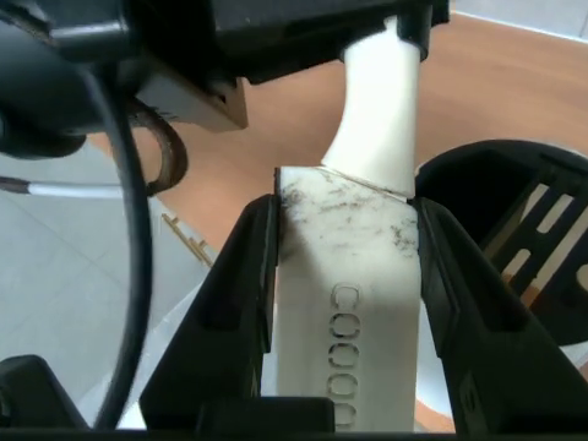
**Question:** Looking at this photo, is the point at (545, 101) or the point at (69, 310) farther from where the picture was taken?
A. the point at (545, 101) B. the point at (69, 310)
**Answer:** B

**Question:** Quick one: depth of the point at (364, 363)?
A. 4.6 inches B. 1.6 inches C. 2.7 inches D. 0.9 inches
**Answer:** A

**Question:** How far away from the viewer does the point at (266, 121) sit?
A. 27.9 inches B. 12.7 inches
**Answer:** A

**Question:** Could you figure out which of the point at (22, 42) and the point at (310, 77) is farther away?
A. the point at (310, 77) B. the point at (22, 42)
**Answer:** A

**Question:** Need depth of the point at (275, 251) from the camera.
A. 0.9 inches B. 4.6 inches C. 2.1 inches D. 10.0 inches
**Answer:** B

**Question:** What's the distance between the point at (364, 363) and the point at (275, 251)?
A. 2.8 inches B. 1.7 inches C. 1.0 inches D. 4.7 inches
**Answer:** B

